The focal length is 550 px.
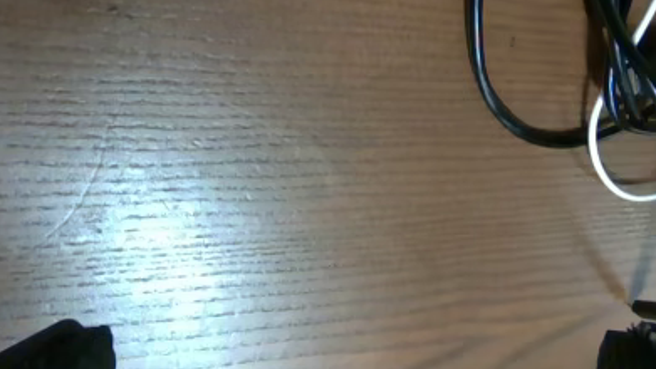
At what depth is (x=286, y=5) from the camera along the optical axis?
16.0 cm

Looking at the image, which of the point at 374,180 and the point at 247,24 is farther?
the point at 374,180

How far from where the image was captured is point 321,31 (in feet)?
0.549

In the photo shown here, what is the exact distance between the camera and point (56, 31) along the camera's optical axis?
144mm

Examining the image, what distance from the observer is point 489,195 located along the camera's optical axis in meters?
0.223

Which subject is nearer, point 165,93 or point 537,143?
point 165,93

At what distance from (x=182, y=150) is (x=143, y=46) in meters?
0.033

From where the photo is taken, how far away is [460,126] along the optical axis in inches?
7.94

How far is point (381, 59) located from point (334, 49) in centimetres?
1.7

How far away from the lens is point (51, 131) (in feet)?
0.507

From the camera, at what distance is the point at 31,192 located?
160mm

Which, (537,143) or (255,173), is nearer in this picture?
(255,173)

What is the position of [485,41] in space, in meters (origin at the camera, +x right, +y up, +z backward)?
(0.056, 0.051, -0.189)

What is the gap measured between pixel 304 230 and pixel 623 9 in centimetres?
14.5

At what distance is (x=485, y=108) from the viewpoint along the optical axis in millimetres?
202

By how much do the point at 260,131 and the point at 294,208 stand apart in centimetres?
3.2

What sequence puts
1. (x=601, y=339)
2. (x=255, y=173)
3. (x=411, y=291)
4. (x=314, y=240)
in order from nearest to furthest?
1. (x=255, y=173)
2. (x=314, y=240)
3. (x=411, y=291)
4. (x=601, y=339)

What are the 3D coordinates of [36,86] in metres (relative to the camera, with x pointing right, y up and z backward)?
(-0.078, 0.026, -0.148)

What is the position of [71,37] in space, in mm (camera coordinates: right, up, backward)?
(-67, 39, -145)

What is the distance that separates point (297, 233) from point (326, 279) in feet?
0.083

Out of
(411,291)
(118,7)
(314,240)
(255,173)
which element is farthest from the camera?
(411,291)

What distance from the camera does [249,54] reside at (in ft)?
0.535

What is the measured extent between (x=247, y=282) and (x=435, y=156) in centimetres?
8.3
